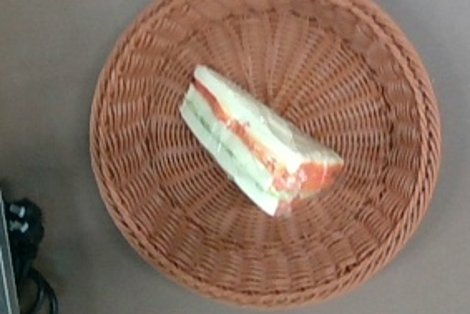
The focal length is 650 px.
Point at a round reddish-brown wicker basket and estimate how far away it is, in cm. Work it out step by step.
Pixel: (288, 32)
Edges: (92, 136), (439, 136)
Span in pixels = 439 - 92 = 347 px
Physical span ≈ 29.1 cm
Distance from the camera = focal length * physical span / span in pixels = 650 * 29.1 / 347 = 54.5 cm
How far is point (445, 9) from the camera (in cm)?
56.4
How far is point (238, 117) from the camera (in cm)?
50.8
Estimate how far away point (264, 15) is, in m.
0.56
